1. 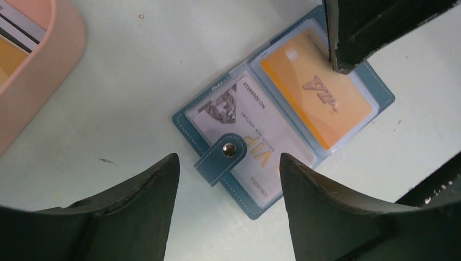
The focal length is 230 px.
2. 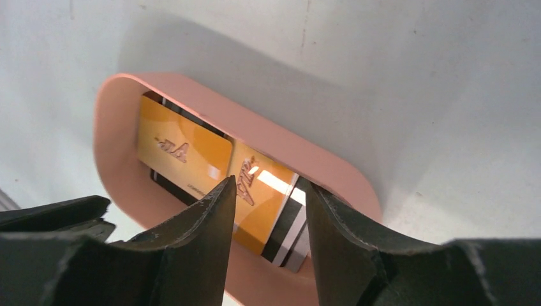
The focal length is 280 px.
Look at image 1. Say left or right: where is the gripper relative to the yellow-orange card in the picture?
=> left
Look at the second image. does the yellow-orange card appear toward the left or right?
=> left
